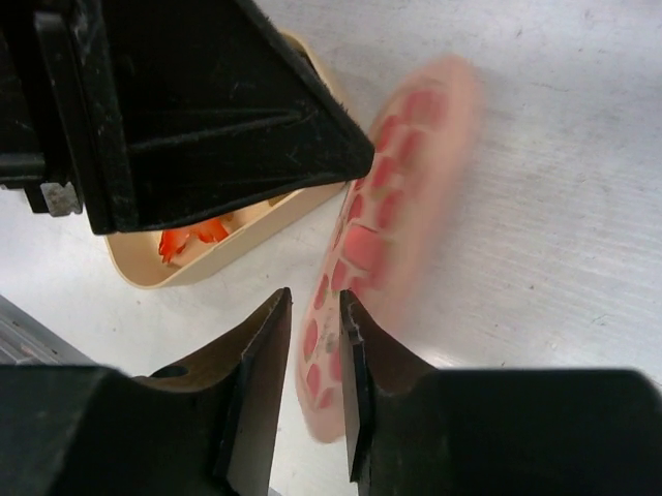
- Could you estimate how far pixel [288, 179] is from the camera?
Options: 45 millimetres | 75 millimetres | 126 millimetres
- 126 millimetres
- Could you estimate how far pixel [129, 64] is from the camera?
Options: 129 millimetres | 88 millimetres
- 88 millimetres
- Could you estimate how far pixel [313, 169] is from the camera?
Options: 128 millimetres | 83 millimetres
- 128 millimetres
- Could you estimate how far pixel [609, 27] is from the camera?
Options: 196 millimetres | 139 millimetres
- 196 millimetres
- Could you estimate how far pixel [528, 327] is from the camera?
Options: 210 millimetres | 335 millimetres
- 210 millimetres
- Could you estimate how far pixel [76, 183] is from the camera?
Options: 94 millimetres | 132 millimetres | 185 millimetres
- 94 millimetres
